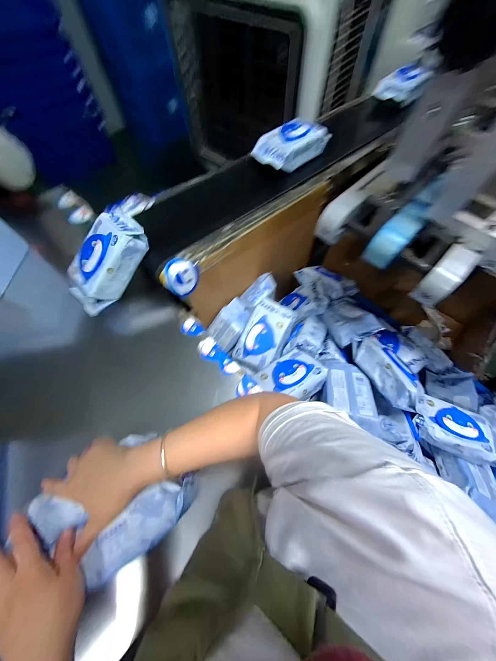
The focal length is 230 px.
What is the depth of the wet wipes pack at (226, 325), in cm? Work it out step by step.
Opposite edges: (244, 303), (215, 343)
Real size ≈ 14.2 cm
Size in pixels = √((244 − 215)² + (343 − 303)²) = 49 px
Depth = focal length × real size / size in pixels = 230 × 14.2 / 49 = 66.7 cm
